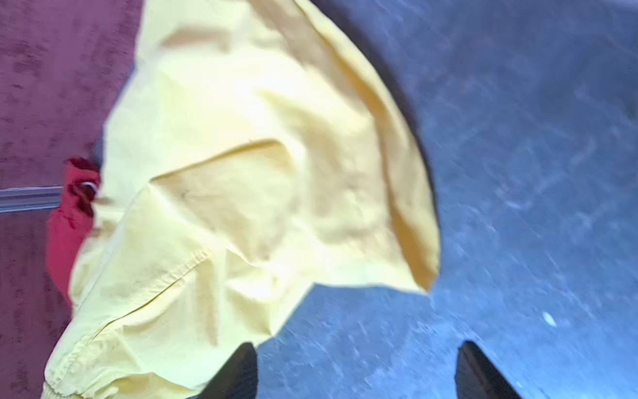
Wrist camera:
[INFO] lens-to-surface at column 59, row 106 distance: 58.3 centimetres
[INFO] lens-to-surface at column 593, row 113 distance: 13.3 centimetres
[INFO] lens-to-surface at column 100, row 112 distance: 62.9 centimetres
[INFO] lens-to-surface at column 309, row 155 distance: 21.6 centimetres
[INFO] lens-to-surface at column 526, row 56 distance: 14.9 centimetres
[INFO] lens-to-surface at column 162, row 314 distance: 33.2 centimetres
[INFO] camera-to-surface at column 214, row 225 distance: 28.2 centimetres
